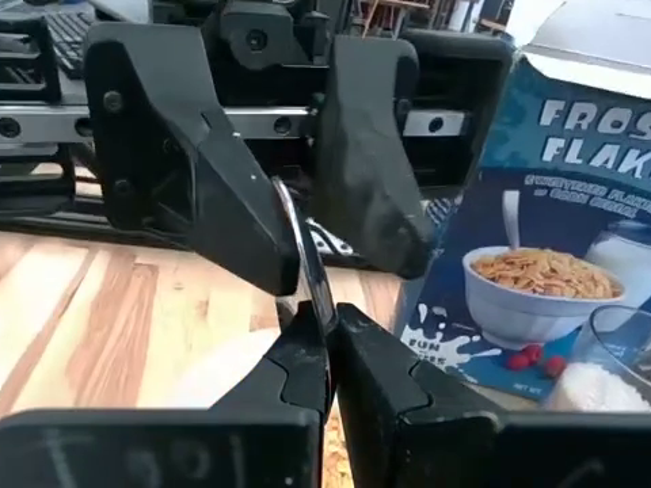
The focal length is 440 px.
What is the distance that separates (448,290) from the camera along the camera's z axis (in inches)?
15.33

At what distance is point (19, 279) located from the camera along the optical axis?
0.42 m

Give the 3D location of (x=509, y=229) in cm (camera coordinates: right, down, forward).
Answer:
(14.3, -1.1, 35.7)

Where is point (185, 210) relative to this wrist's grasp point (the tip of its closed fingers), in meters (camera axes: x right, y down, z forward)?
(-0.042, -0.029, 0.015)

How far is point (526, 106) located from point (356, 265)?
11.61 inches

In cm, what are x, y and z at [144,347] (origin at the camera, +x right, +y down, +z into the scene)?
(-16.6, 9.5, 38.9)

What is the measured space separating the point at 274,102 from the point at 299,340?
98 millimetres

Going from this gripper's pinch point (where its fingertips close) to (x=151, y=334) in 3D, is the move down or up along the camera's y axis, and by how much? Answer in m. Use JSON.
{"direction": "down", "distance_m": 0.066}

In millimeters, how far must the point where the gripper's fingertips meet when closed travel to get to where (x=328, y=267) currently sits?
443

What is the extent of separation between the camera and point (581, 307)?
385mm

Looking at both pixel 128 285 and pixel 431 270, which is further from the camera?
pixel 128 285

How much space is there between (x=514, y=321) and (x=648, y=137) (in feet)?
0.56

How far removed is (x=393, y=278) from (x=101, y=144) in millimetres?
476

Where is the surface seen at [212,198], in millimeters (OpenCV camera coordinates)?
(-28, -11, 107)

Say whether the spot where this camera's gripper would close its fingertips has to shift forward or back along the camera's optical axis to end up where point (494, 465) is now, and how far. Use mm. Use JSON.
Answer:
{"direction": "back", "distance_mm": 71}

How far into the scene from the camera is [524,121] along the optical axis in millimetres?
312

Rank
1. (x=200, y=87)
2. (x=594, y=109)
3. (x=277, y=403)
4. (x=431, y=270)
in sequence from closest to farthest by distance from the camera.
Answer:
(x=277, y=403) < (x=200, y=87) < (x=594, y=109) < (x=431, y=270)

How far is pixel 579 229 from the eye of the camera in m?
0.35

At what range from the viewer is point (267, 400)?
0.06 meters

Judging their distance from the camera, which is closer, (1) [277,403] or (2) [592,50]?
(1) [277,403]

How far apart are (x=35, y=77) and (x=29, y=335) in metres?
0.33

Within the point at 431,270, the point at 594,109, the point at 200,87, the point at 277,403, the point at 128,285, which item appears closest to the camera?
the point at 277,403

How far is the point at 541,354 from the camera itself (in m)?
0.41

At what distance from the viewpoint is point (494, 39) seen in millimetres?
161

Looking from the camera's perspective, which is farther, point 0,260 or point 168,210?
point 0,260

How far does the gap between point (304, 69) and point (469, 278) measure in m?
0.28

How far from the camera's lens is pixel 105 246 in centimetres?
49.6
